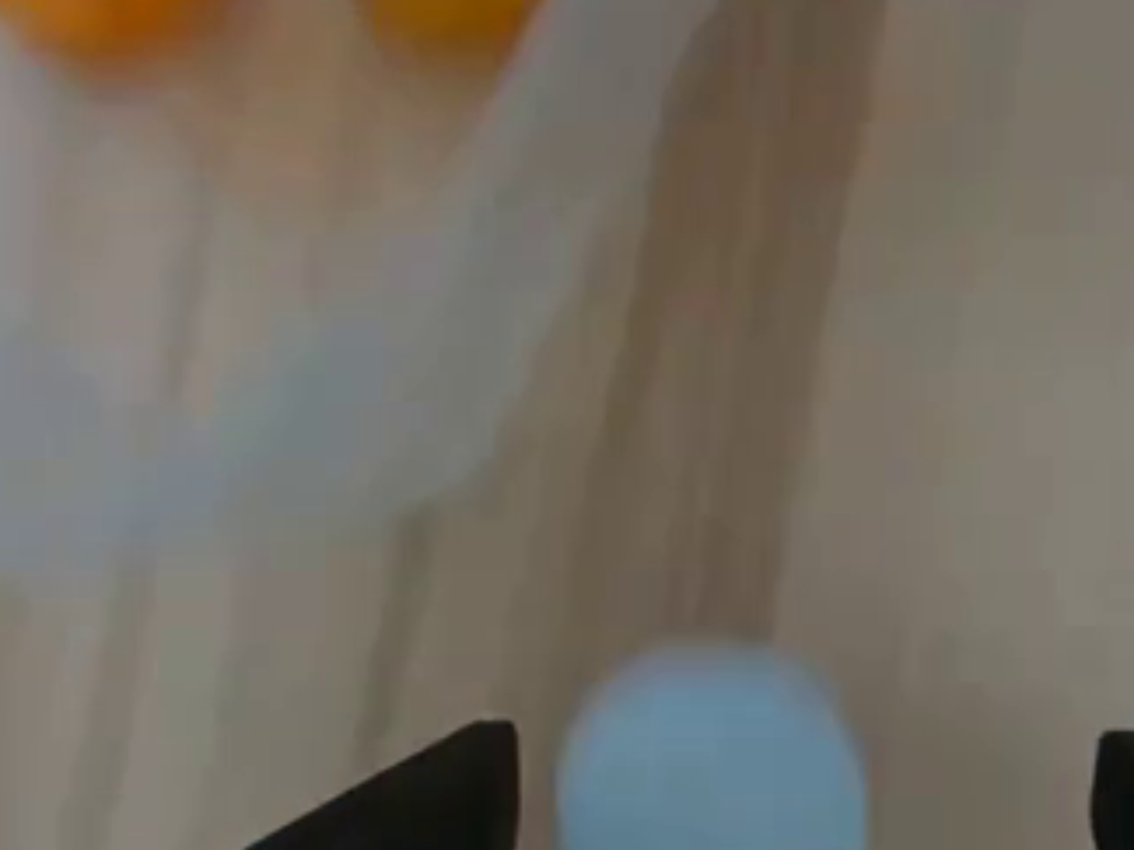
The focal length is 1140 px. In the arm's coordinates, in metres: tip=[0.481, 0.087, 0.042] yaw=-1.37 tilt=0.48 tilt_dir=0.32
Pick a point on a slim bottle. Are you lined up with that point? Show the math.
Slim bottle: at (715, 813)
Going straight down, the gripper lands at: (830, 792)
Error right in the picture ≈ -0.010 m
Error up in the picture ≈ -0.002 m
Picture right, in the arm's axes = (cos(yaw), sin(yaw)) = (cos(-1.37), sin(-1.37)) = (0.199, -0.980)
Picture up, in the arm's axes = (-sin(yaw), cos(yaw)) = (0.980, 0.199)
Move = error right · picture right + error up · picture up = -0.010 · (0.199, -0.980) + (-0.002) · (0.980, 0.199) = (-0.004, 0.009) m
New position = tip + move = (0.481, 0.087) + (-0.004, 0.009) = (0.477, 0.096) m
Length of the move = √((-0.004)² + 0.009²) = 0.010 m
Lined up (within 0.02 m)? 0.010 < 0.02, so yes
